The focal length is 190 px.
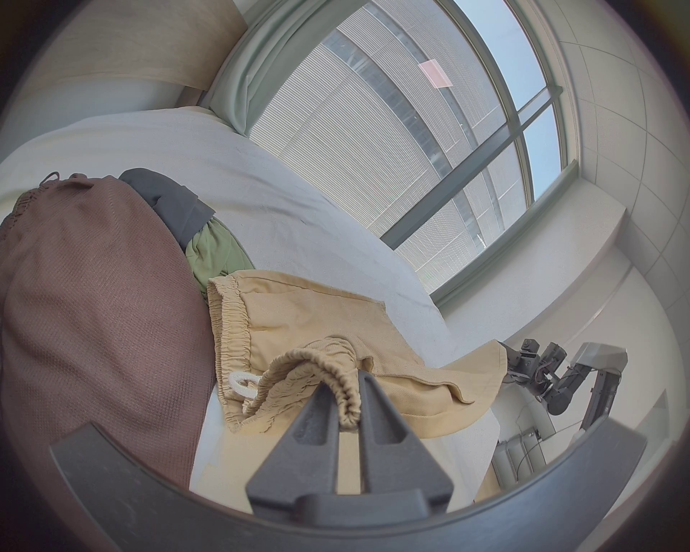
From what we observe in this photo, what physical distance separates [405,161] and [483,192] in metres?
0.839

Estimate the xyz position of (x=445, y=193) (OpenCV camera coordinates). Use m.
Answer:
(0.788, -0.648, 1.271)

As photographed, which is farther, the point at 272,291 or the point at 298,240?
the point at 298,240

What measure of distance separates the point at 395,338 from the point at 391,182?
1.171 meters

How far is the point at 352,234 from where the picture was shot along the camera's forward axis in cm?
89.3

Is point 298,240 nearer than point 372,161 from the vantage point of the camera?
Yes

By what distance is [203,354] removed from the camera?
14.3 centimetres

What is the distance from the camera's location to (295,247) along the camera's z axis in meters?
0.428

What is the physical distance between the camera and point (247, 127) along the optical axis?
2.401ft

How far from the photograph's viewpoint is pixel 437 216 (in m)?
1.447

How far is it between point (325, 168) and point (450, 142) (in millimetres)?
992

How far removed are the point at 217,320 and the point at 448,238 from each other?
1.894m

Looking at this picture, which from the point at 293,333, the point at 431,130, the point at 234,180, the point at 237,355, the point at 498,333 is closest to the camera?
the point at 237,355

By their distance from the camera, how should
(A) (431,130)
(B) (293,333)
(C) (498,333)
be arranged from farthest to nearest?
1. (C) (498,333)
2. (A) (431,130)
3. (B) (293,333)

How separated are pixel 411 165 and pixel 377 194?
0.340m

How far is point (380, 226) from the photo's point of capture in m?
1.510

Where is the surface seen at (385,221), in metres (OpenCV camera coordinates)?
(0.336, -0.456, 1.492)

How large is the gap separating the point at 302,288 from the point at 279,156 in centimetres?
101.9

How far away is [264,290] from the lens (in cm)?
24.1

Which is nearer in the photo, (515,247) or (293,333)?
(293,333)

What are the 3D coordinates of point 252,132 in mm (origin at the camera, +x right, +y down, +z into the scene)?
(-517, -802, 806)

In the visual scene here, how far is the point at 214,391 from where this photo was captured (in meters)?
0.135

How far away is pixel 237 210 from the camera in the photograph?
34.2cm
